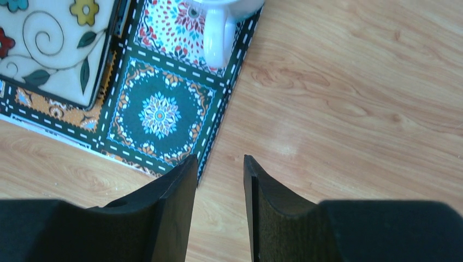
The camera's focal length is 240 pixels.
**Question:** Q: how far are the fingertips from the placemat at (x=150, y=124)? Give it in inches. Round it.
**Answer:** 6 in.

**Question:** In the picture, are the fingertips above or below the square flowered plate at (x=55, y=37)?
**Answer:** Below.

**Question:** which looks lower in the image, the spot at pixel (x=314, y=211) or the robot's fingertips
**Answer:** The spot at pixel (x=314, y=211).

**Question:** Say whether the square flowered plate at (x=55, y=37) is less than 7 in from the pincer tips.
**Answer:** No.

